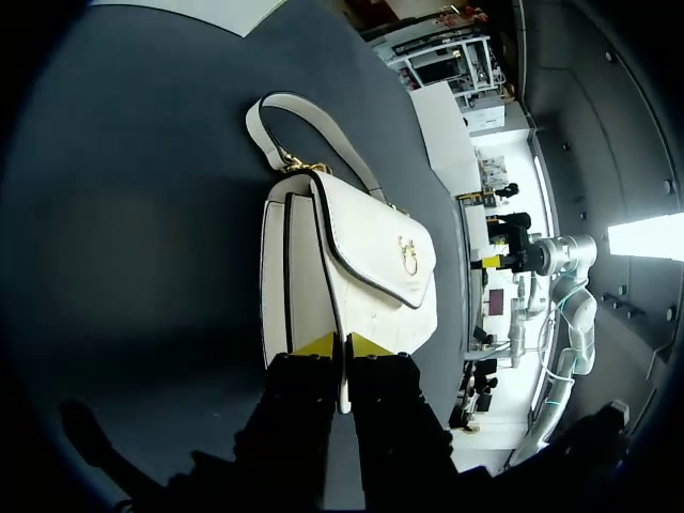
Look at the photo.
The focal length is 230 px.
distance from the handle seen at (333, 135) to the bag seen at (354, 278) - 16cm.
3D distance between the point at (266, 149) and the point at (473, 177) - 72cm.
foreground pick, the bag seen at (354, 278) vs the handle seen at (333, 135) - The bag.
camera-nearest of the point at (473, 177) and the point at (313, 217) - The point at (313, 217).
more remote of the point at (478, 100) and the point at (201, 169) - The point at (478, 100).
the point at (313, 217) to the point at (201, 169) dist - 8cm.
